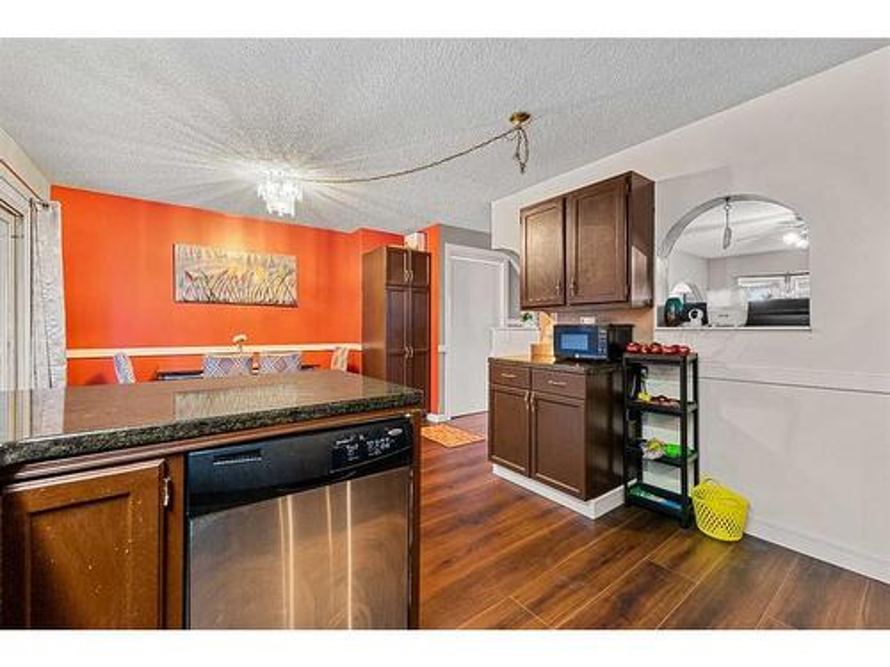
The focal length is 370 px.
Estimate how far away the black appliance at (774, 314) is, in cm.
217.6
